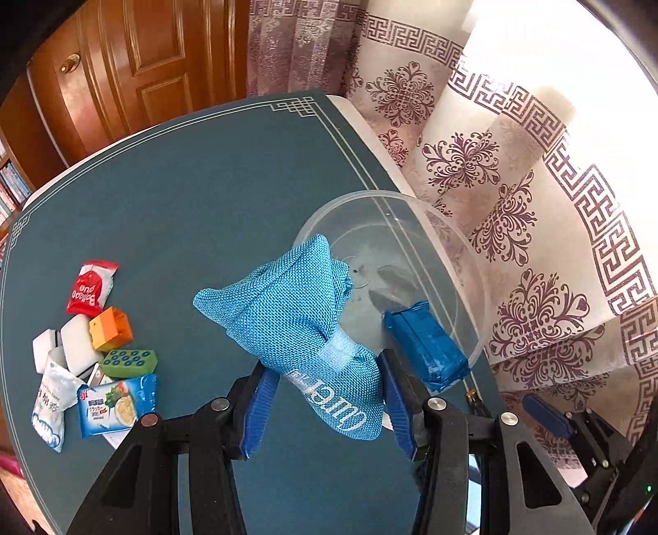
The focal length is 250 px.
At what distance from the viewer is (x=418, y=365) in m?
0.21

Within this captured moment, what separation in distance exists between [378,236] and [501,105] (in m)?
0.22

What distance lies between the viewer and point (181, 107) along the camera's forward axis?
614 millimetres

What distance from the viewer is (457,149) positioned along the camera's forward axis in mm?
248

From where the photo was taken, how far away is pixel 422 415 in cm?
7.0

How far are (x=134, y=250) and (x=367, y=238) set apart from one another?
280mm

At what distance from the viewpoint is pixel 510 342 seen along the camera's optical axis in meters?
0.23

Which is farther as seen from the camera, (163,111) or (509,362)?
(163,111)

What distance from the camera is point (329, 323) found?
0.323ft

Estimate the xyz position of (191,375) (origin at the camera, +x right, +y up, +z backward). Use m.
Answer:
(-0.133, -0.083, -0.204)

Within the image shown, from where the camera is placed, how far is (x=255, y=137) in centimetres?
31.9

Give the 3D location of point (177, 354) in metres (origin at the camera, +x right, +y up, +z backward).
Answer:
(-0.149, -0.064, -0.208)

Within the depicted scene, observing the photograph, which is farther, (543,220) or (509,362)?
(509,362)

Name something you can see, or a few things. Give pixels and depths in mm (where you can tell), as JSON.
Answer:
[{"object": "clear plastic bowl", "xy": [465, 247]}, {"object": "green block", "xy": [131, 363], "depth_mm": 173}, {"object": "patterned curtain", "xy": [514, 197], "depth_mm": 216}, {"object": "orange block", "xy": [110, 329]}, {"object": "green bench", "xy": [185, 213], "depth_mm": 260}, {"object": "blue mesh pouch", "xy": [304, 329]}]

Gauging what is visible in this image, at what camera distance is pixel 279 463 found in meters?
0.19

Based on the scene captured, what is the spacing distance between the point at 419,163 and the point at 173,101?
0.88m

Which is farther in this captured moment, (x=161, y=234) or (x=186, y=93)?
(x=186, y=93)

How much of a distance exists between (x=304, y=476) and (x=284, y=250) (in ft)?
0.76
